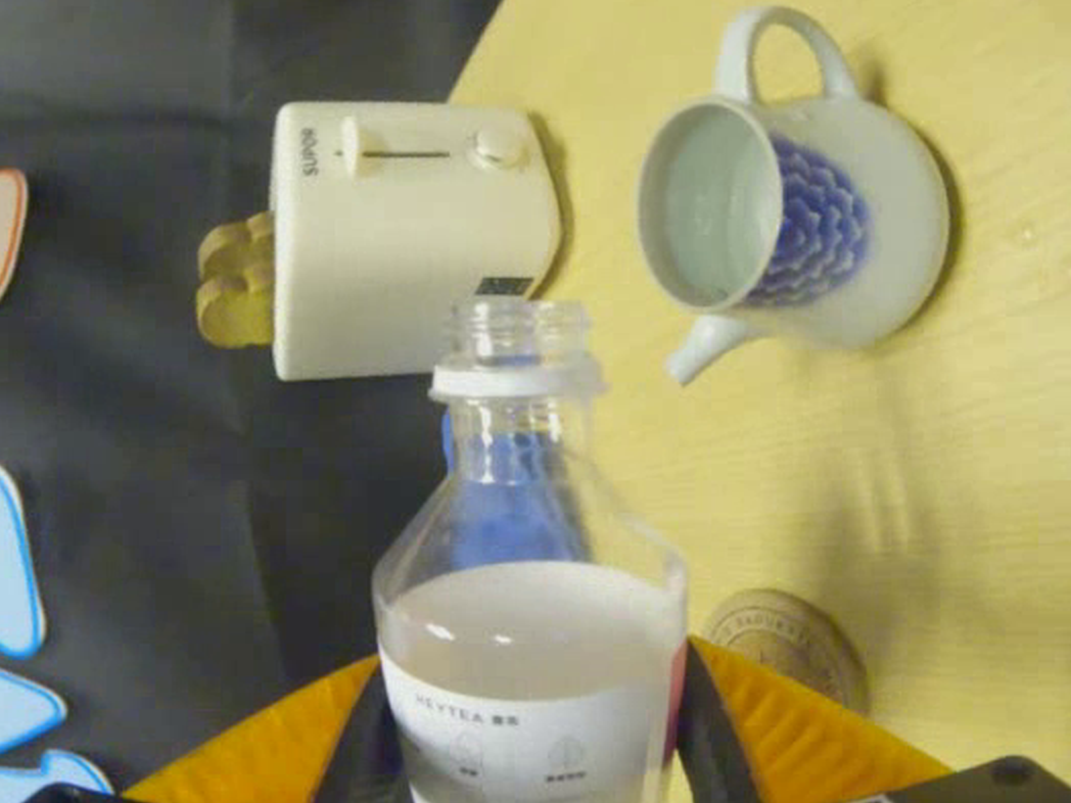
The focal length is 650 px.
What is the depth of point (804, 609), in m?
0.21
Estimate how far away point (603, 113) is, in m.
0.33
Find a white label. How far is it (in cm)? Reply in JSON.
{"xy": [534, 695], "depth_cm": 9.4}
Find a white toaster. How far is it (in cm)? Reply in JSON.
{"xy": [413, 233], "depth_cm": 34.8}
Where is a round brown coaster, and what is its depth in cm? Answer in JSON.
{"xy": [783, 646], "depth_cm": 20.9}
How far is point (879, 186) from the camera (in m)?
0.15
